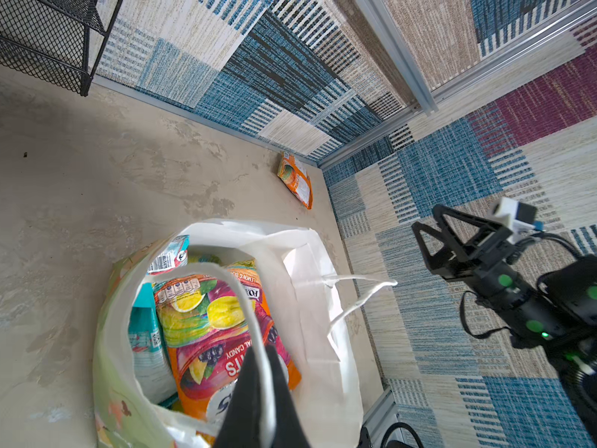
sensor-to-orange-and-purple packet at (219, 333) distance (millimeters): 239
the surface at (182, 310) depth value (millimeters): 229
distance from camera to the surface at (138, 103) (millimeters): 434
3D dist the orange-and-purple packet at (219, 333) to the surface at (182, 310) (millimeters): 42
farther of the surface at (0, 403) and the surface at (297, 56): surface at (297, 56)
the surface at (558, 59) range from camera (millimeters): 663
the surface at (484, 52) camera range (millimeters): 689
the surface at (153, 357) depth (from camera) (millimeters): 211
